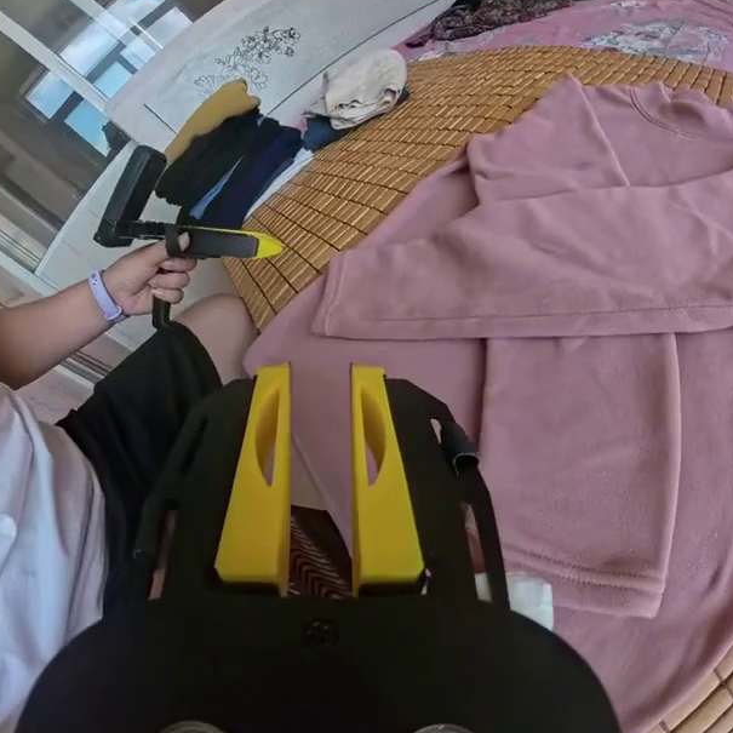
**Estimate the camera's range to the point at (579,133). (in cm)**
29.1 centimeters

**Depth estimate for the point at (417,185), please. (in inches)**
14.6 inches

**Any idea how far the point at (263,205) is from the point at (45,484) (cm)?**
70.5 centimeters

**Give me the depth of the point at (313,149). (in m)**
0.695 meters

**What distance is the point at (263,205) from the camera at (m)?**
0.705 meters

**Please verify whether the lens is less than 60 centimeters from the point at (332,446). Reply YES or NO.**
YES

